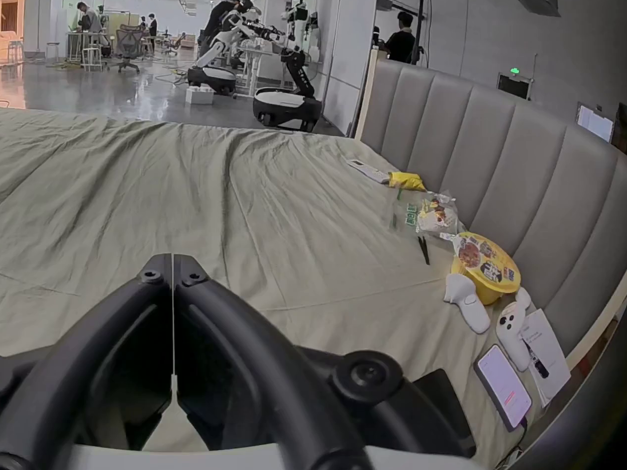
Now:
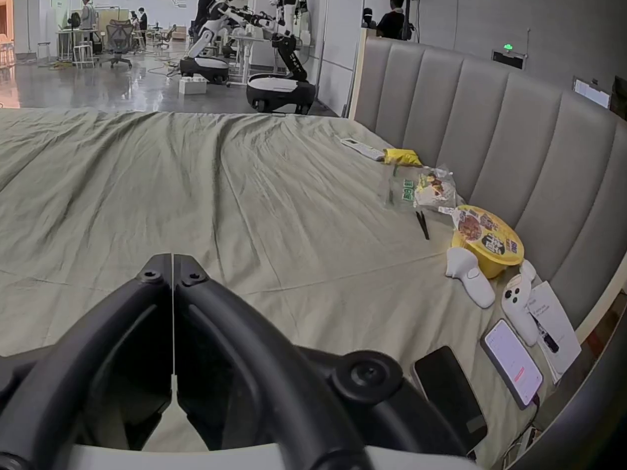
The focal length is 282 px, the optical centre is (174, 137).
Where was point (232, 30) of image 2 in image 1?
[241, 42]
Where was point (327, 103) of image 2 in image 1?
[332, 120]
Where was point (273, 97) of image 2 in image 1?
[279, 111]
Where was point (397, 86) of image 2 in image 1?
[405, 110]
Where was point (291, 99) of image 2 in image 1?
[297, 115]
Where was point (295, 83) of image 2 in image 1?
[302, 99]
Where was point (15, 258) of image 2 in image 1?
[23, 265]
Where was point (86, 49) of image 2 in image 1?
[95, 52]
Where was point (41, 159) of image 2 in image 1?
[50, 165]
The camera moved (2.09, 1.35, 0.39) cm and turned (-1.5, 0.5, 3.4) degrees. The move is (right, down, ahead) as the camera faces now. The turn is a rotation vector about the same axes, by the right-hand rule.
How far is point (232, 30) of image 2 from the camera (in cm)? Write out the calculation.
In image 1: (241, 42)
Lens distortion: small
With the camera's turn undone = (241, 42) rotated by (1.5, -0.5, -3.4) degrees = (233, 30)
Disparity in x = 233 - 232 = 1 px, too small to triangulate
Depth by eye: about 396.0 cm
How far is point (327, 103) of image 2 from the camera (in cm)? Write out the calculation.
In image 1: (332, 120)
Lens distortion: too large to triangulate
Depth by eye: about 291.7 cm
